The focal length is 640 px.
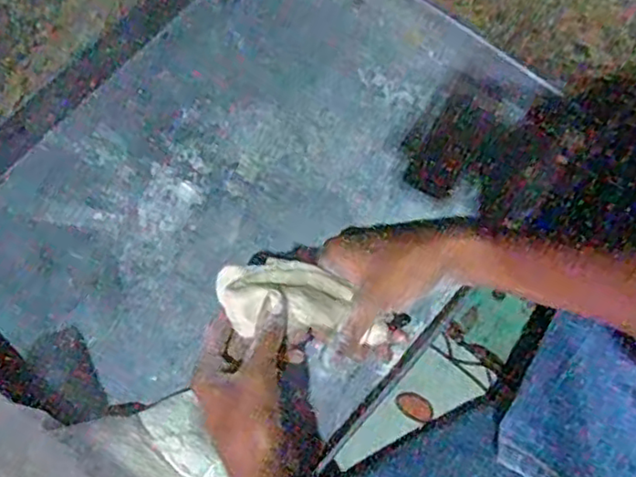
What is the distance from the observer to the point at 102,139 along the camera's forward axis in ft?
1.999

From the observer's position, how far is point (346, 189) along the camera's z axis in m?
0.602

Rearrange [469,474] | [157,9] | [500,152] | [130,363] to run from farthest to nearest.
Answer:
[157,9] > [500,152] > [130,363] > [469,474]

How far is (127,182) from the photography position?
596mm

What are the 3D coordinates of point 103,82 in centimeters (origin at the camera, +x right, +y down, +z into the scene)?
(-21.4, -15.4, 63.9)

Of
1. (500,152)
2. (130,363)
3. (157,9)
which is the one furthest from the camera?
(157,9)

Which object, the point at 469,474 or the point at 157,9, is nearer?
the point at 469,474

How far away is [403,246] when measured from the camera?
578 mm

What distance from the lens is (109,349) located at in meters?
0.530

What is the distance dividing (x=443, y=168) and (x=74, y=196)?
0.346m

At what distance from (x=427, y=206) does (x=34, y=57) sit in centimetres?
41.3

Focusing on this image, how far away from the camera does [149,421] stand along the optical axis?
19.28 inches

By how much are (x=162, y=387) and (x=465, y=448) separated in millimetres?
244

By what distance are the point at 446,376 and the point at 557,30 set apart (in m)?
0.379

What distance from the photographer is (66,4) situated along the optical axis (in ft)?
2.244

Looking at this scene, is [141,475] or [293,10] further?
[293,10]

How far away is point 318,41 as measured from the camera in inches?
25.44

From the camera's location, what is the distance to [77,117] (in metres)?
0.620

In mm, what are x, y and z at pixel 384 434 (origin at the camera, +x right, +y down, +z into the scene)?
(53, 157, 508)

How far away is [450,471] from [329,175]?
0.930 feet

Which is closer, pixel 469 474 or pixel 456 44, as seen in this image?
pixel 469 474

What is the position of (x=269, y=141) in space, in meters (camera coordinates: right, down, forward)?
(-0.047, -0.091, 0.618)

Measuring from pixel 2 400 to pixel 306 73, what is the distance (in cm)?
40.3
